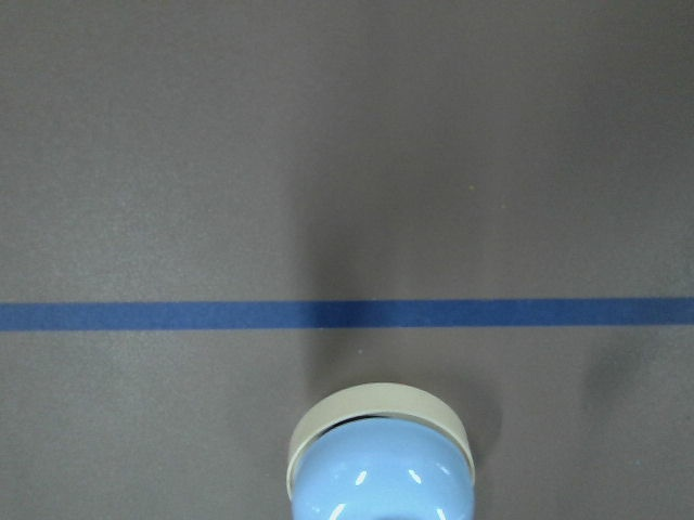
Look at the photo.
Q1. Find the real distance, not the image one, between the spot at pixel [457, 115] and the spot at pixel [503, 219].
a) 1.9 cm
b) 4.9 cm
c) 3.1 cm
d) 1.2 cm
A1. c

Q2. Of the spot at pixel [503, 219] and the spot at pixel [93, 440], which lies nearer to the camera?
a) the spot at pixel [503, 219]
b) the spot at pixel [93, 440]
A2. a

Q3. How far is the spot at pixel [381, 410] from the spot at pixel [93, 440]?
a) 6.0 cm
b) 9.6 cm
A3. b

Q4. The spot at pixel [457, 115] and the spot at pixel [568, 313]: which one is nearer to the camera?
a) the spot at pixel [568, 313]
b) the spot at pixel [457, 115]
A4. b

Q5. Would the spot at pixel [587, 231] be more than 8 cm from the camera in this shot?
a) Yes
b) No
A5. a

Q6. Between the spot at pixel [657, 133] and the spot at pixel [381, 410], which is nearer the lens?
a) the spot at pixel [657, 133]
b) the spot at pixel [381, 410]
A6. a

